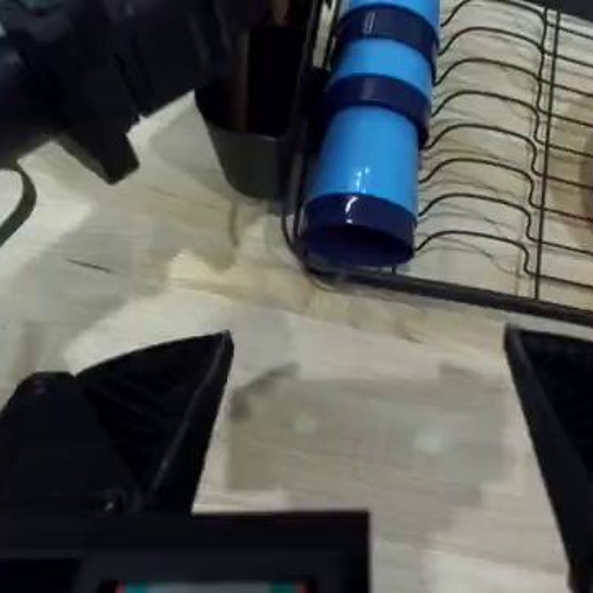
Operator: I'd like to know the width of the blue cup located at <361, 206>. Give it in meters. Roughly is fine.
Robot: 0.06 meters
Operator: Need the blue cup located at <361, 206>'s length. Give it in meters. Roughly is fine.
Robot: 0.10 meters
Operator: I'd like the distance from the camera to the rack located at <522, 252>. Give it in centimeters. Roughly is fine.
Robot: 47 centimeters
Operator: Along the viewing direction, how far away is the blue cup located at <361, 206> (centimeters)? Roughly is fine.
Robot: 36 centimeters
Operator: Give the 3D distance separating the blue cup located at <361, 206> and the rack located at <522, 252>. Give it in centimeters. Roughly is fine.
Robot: 17 centimeters
